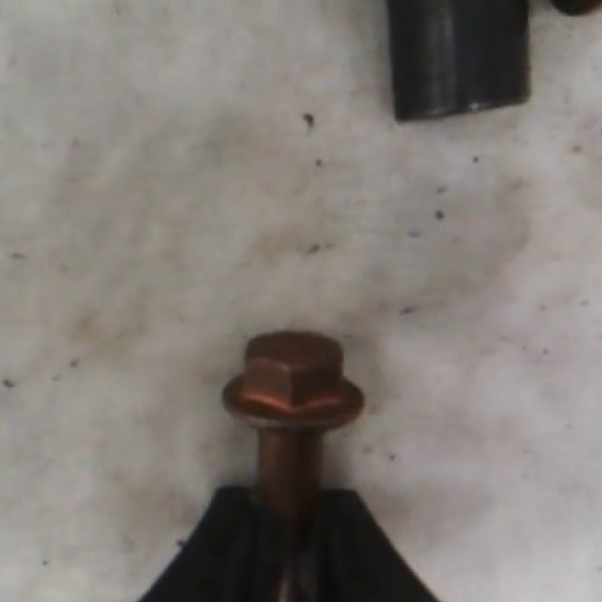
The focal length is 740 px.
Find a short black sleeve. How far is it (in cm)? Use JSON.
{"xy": [460, 59], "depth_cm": 9.0}
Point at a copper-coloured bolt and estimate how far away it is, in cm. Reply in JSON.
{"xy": [293, 379], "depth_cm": 10.0}
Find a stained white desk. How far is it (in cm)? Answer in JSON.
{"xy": [2, 270], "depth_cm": 10.4}
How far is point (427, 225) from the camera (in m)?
0.110
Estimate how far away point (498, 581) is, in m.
0.128
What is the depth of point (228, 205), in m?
0.106
